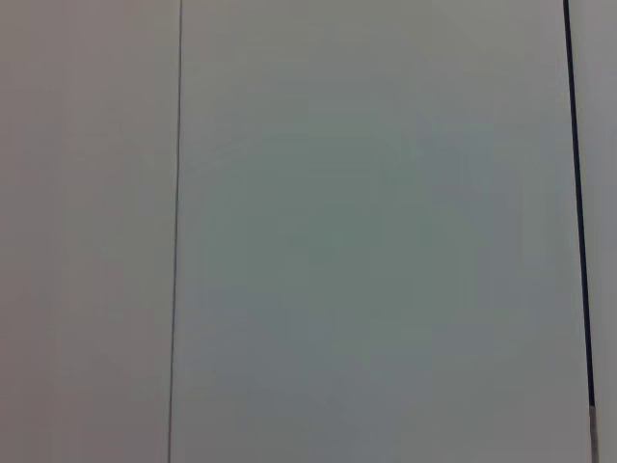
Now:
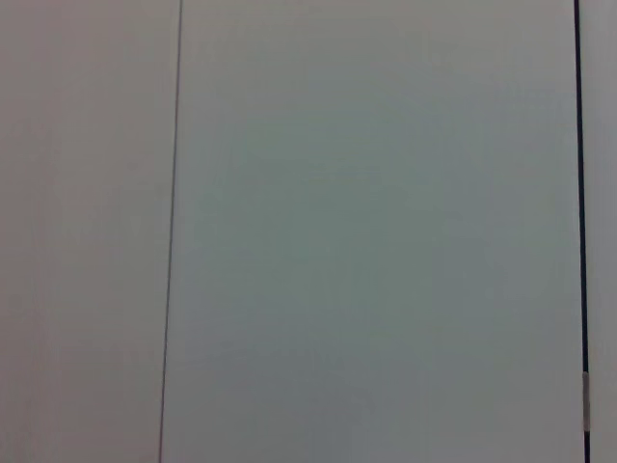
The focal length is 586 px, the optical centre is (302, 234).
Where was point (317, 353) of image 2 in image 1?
[322, 391]
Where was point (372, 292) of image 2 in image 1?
[375, 329]
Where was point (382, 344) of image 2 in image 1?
[387, 381]
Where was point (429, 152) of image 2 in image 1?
[428, 189]
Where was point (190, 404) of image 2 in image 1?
[196, 444]
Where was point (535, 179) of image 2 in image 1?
[534, 214]
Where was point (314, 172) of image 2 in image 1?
[315, 209]
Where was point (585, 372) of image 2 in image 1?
[592, 406]
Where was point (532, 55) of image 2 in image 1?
[527, 92]
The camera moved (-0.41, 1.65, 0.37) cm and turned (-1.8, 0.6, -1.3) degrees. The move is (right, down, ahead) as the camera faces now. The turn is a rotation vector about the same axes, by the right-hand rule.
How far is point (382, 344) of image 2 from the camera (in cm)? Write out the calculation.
In image 1: (387, 381)
Lens distortion: small
Without the rotation = (387, 381) rotated by (1.8, -0.6, 1.3) degrees = (377, 363)
Shift in y = 363 - 344 = 19 px
Pixels from centre = 363 - 234 = 129 px
Depth = (focal length * move down - pixels from centre * move ahead) / shift = (586 * 1.65 - 129 * 0.37) / 19 = (966.9 - 47.73) / 19 = 919.17 / 19 = 48.4 cm
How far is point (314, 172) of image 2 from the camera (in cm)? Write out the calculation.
In image 1: (315, 209)
Lens distortion: small
Without the rotation = (315, 209) rotated by (1.8, -0.6, 1.3) degrees = (310, 191)
Shift in y = 191 - 172 = 19 px
Pixels from centre = 191 - 234 = -43 px
Depth = (focal length * move down - pixels from centre * move ahead) / shift = (586 * 1.65 - (-43) * 0.37) / 19 = (966.9 - (-15.91)) / 19 = 982.81 / 19 = 51.7 cm
